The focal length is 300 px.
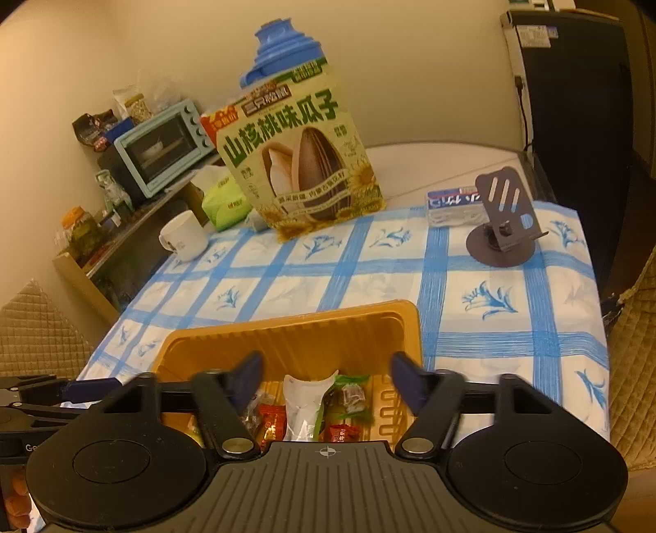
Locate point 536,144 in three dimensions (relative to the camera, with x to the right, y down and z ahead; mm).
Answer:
(497, -331, 545)

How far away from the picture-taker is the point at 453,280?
0.32 m

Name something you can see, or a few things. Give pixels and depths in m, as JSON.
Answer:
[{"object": "green-wrapped candy", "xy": [350, 395], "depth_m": 0.245}, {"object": "white packet", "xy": [305, 399], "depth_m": 0.249}, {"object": "tray", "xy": [287, 328], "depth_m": 0.263}]

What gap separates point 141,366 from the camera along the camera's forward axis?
40.5 cm

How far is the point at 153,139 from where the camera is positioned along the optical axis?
1.05m

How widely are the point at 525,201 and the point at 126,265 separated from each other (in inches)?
59.01

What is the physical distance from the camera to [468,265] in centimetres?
32.3

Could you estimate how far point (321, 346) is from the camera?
26.5 cm

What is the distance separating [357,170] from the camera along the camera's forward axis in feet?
1.40

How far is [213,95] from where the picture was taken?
1118 millimetres

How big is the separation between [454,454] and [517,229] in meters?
0.30

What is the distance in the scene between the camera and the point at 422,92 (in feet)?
2.75

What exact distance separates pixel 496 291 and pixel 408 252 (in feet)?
0.42

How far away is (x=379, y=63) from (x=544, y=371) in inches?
39.86

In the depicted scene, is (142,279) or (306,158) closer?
(306,158)

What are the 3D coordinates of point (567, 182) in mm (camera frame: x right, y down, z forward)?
(598, -253, 557)

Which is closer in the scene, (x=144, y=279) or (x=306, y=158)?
(x=306, y=158)

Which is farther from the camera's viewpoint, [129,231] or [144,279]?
[144,279]
